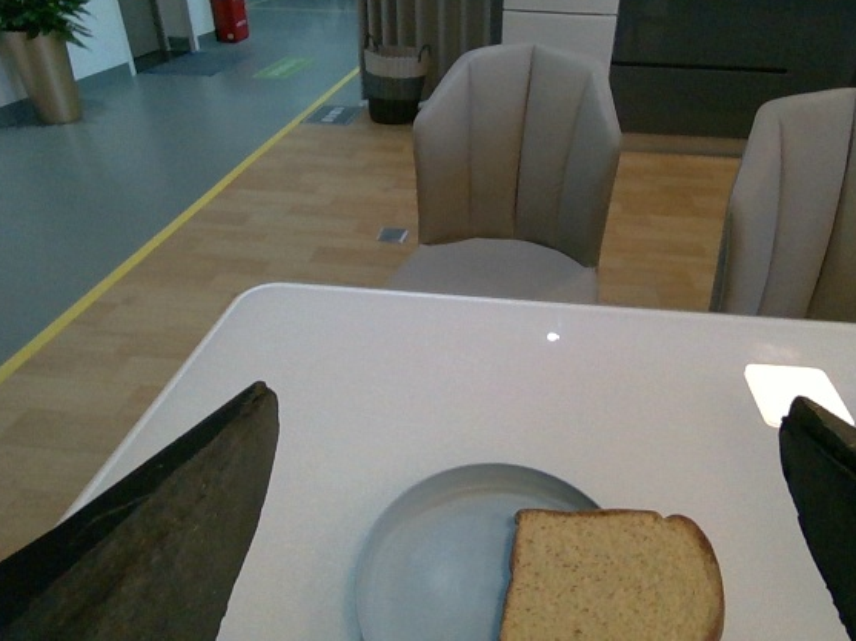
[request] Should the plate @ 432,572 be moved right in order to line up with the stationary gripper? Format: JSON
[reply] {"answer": true}
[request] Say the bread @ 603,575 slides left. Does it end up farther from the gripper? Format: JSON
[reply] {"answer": false}
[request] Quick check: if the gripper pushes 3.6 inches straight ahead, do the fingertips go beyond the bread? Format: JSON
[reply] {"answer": false}
